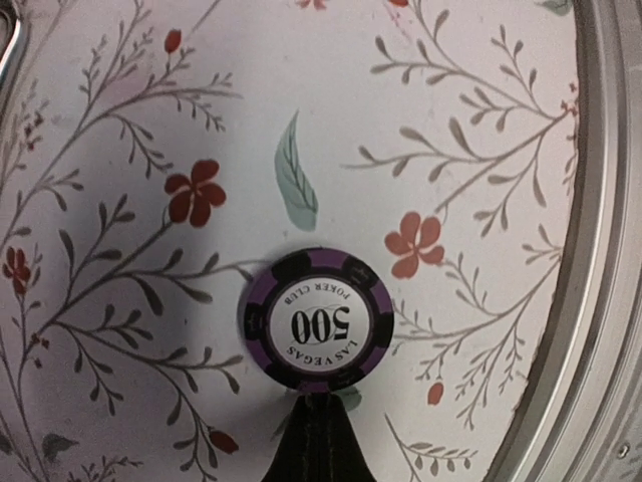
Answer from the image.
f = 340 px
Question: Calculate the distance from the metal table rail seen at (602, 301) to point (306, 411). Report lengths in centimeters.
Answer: About 11.9 cm.

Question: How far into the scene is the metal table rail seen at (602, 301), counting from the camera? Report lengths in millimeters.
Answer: Estimated at 101 mm.

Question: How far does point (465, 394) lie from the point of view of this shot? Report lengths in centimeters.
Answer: Maybe 9.9 cm.

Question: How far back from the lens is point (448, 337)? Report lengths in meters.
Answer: The camera is 0.097 m from point (448, 337).

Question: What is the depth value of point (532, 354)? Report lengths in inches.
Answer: Depth: 3.9 in.

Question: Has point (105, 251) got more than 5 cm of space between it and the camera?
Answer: Yes.

